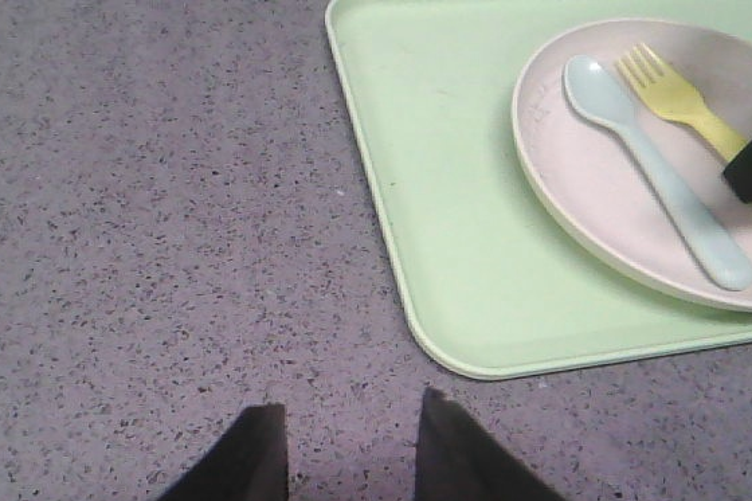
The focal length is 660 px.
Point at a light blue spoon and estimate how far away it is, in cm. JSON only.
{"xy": [599, 100], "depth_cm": 37.0}
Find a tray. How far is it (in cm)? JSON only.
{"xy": [504, 296], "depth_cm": 30.7}
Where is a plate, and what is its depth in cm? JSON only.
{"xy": [582, 173], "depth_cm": 35.0}
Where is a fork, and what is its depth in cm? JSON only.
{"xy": [662, 87], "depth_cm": 39.0}
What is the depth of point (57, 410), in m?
0.26
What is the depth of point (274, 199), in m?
0.33
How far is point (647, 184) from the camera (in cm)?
34.8
